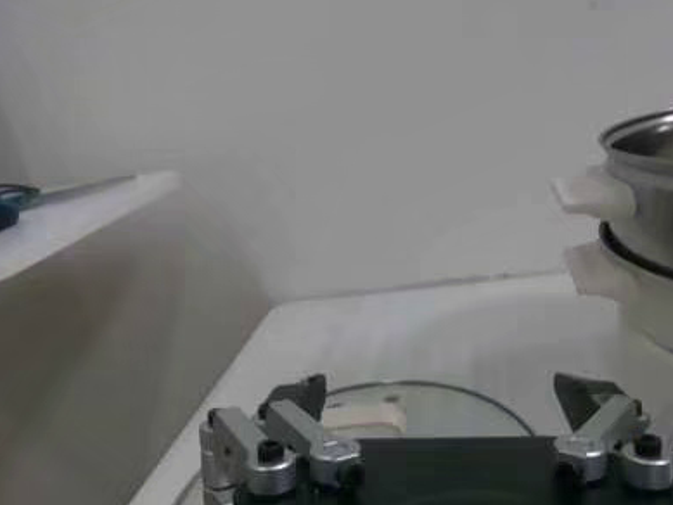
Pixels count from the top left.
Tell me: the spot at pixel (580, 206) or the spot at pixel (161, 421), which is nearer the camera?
the spot at pixel (580, 206)
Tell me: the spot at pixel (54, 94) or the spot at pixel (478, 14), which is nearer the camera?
the spot at pixel (478, 14)
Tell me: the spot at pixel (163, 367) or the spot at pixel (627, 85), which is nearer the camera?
the spot at pixel (627, 85)
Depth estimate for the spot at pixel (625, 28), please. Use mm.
609 mm
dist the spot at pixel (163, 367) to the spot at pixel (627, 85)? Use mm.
745 mm
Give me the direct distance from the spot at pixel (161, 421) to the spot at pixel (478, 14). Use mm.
739 mm
